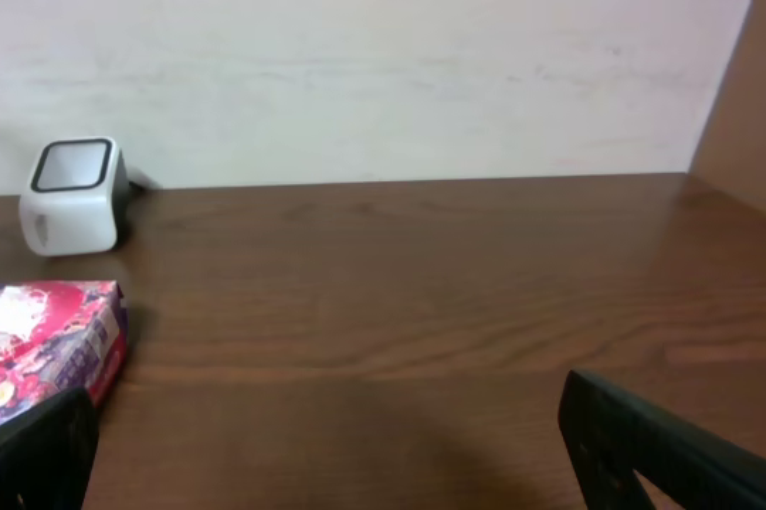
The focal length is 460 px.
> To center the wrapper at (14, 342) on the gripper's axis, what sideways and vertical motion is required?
Shift 182 mm to the left and 91 mm down.
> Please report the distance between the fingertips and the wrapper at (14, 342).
The gap is 255 mm.
